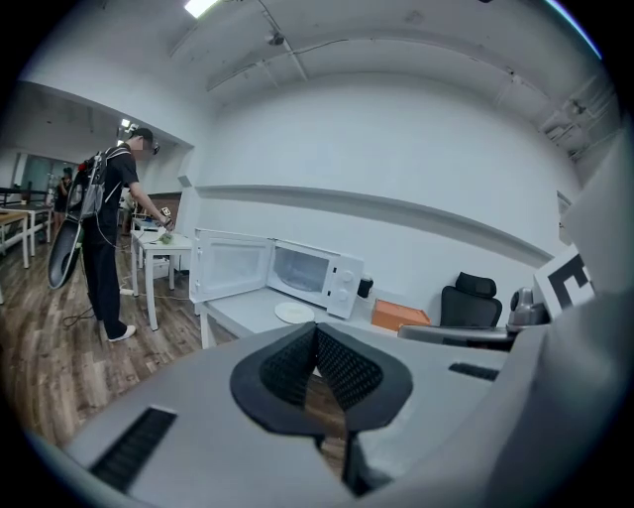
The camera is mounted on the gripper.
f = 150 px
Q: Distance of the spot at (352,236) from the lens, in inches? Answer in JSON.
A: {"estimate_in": 50.8}
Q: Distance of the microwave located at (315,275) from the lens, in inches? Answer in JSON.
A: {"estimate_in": 36.4}
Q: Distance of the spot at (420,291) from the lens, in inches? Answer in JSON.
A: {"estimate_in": 43.1}
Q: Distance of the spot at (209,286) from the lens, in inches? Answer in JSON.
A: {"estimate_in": 17.7}
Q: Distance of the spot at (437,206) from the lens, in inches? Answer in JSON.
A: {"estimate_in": 36.8}
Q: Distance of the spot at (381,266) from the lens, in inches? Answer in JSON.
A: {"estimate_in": 47.5}
